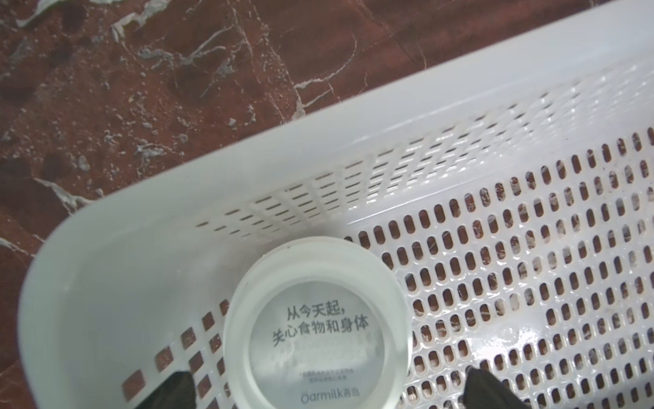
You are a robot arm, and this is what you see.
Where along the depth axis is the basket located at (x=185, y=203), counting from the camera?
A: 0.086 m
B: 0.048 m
A
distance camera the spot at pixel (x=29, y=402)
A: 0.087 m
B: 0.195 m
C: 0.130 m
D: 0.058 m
B
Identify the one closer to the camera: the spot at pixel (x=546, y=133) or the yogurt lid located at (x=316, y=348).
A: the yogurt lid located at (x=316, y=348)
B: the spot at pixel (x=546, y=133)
A
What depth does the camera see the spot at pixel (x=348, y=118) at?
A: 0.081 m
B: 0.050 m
A
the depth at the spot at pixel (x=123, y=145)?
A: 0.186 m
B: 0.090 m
A
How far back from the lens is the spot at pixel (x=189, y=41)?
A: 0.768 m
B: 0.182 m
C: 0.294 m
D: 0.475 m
B
